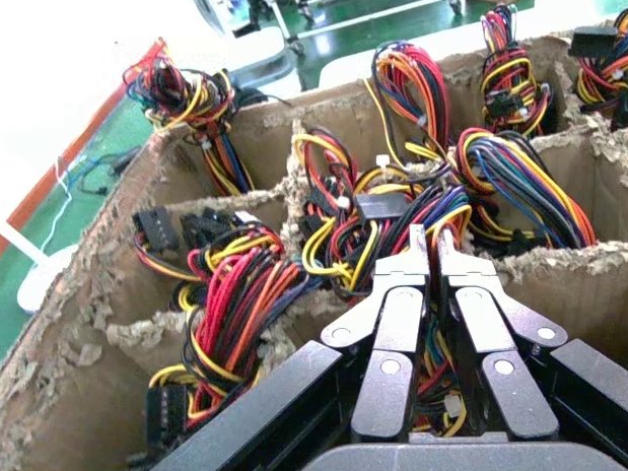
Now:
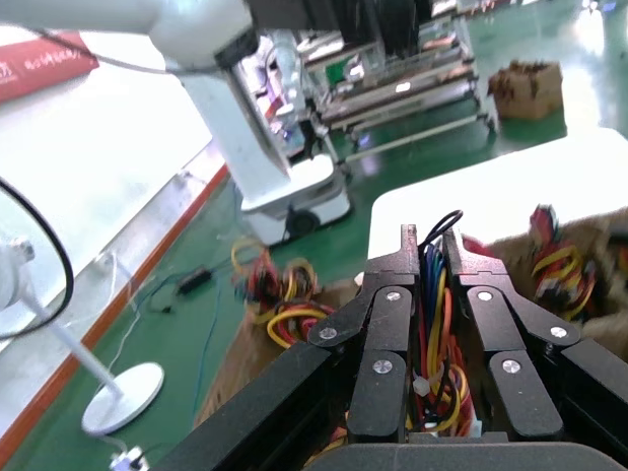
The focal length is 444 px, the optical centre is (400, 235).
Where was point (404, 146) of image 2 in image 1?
[362, 26]
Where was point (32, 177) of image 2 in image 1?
out of view
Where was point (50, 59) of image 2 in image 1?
out of view
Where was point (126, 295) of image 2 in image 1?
[54, 175]
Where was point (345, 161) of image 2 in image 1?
[297, 39]
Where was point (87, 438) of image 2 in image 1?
[22, 316]
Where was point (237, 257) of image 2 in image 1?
hidden
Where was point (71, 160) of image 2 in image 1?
out of view
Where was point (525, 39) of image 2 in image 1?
out of view
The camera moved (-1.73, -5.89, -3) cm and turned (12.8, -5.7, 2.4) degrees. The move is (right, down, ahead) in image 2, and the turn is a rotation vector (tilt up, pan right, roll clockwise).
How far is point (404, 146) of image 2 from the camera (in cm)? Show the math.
In image 1: (362, 26)
Lens distortion: small
With the camera's turn undone = (362, 26) rotated by (-12.8, 5.7, -2.4) degrees = (402, 139)
Disparity in y = 139 - 146 = -7 px, too small to triangulate
Depth ≈ 341.1 cm
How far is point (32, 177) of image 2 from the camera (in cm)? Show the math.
In image 1: out of view, so can't triangulate
Depth ≈ 251.1 cm
